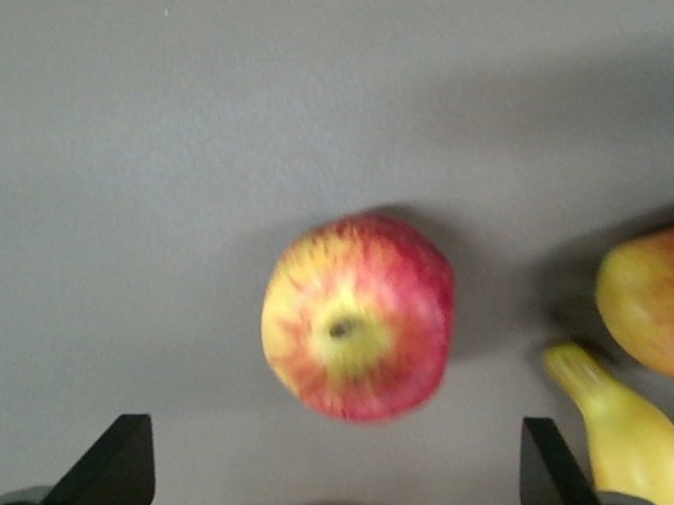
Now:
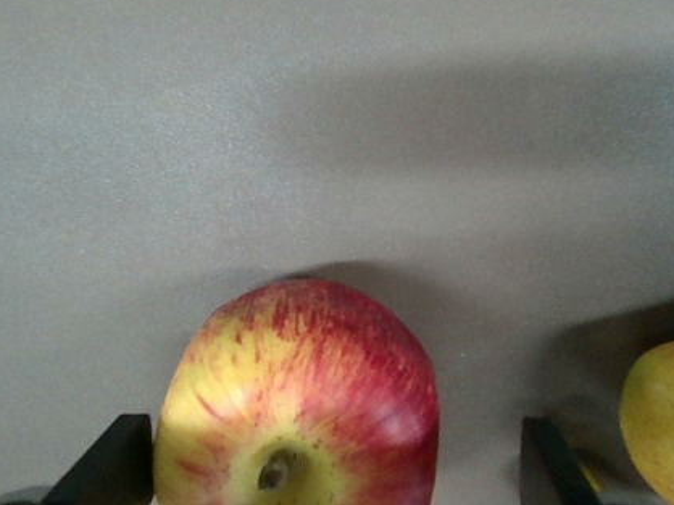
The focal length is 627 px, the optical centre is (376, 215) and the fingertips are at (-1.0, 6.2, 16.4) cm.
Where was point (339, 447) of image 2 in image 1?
[382, 311]
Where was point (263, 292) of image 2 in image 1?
[330, 223]
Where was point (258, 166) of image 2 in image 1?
[325, 141]
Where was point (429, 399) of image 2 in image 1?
[444, 280]
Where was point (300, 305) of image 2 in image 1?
[354, 223]
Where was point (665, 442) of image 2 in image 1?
[622, 306]
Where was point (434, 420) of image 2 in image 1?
[450, 298]
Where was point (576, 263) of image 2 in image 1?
[565, 193]
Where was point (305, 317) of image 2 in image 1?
[357, 229]
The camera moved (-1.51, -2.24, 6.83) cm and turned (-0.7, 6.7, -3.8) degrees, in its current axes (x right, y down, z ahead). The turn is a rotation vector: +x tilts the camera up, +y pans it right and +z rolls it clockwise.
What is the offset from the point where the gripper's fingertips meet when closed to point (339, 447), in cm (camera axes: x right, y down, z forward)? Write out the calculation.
In image 1: (382, 311)
Lens distortion: small
Corrected for the turn = (382, 311) rotated by (0.7, -6.7, 3.8) degrees = (302, 301)
Parallax in y = 301 - 447 = -146 px
Pixels from centre = 301 - 215 = 86 px
Depth = (focal length * move down - pixels from centre * move ahead) / parallax = (627 * (-2.24) - 86 * 6.83) / (-146) = (-1404.48 - 587.38) / (-146) = -1991.86 / (-146) = 13.6 cm
Right of the camera = (x - centre x) * depth / focal length = (339 - 376) * 13.6 / 627 = -0.8 cm
Down from the camera = (y - centre y) * depth / focal length = (447 - 215) * 13.6 / 627 = 5.0 cm
Offset = (right, down, depth) - fingertips = (-0.8, 5.0, 13.6) - (-1.0, 6.2, 16.4) = (0.2, -1.2, -2.8) cm
Between the fingers? maybe
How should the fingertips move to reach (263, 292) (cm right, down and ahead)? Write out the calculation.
In image 1: (330, 223)
Lens distortion: small
Corrected for the turn = (330, 223) rotated by (0.7, -6.7, 3.8) degrees = (255, 210)
Parallax in y = 210 - 292 = -82 px
Pixels from centre = 210 - 215 = -5 px
Depth = (focal length * move down - pixels from centre * move ahead) / parallax = (627 * (-2.24) - (-5) * 6.83) / (-82) = (-1404.48 - (-34.15)) / (-82) = -1370.33 / (-82) = 16.7 cm
Right of the camera = (x - centre x) * depth / focal length = (263 - 376) * 16.7 / 627 = -3.0 cm
Down from the camera = (y - centre y) * depth / focal length = (292 - 215) * 16.7 / 627 = 2.1 cm
Offset = (right, down, depth) - fingertips = (-3.0, 2.1, 16.7) - (-1.0, 6.2, 16.4) = (-2.0, -4.1, 0.3) cm
Between the fingers? no
